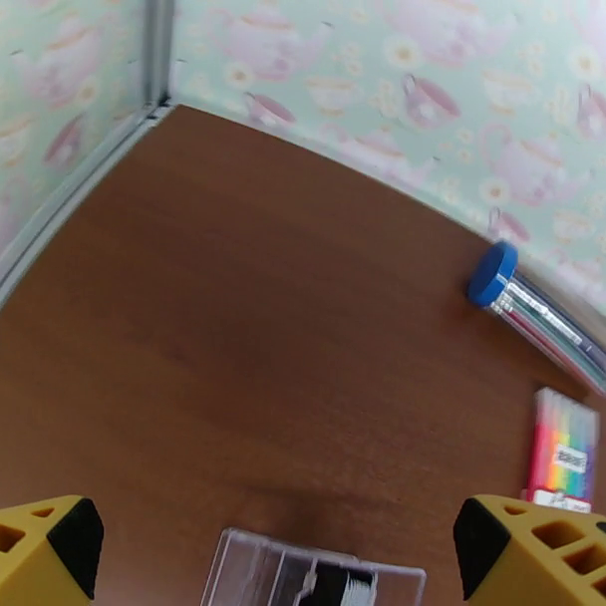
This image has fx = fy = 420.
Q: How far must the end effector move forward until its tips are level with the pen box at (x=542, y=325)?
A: Approximately 9 in.
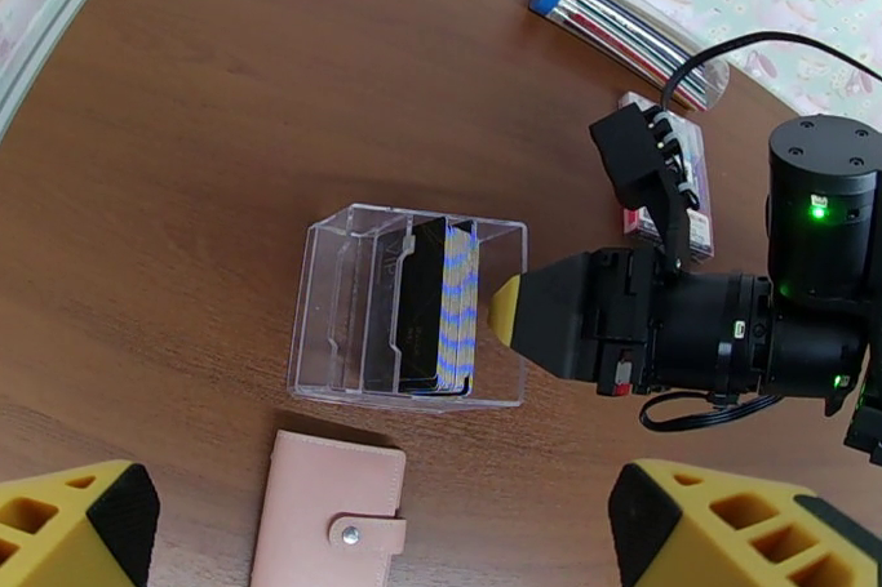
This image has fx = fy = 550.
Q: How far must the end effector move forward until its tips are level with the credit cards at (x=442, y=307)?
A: Approximately 6 in.
